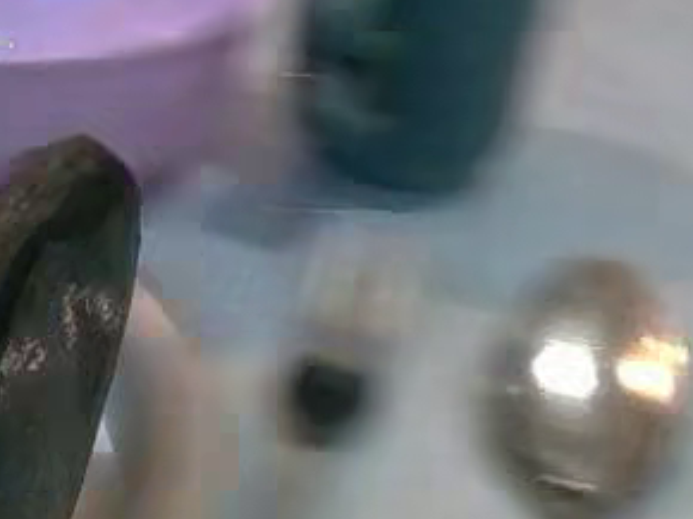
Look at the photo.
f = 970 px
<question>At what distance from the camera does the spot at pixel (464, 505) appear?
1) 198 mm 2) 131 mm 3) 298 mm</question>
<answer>1) 198 mm</answer>
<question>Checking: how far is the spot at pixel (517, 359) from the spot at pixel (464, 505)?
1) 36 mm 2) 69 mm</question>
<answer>1) 36 mm</answer>
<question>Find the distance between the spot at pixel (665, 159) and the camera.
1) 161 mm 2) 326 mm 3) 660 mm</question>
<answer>2) 326 mm</answer>
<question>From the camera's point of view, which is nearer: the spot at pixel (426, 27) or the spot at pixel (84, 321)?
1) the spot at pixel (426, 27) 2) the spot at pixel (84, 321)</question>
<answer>2) the spot at pixel (84, 321)</answer>
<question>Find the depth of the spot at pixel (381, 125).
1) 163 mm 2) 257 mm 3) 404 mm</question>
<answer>2) 257 mm</answer>
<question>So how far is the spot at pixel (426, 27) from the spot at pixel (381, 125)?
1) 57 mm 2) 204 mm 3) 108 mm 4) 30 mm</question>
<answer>4) 30 mm</answer>
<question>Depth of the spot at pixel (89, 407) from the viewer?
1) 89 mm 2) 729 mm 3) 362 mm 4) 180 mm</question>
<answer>1) 89 mm</answer>
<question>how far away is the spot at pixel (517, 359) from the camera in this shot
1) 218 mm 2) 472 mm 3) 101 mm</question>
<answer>1) 218 mm</answer>
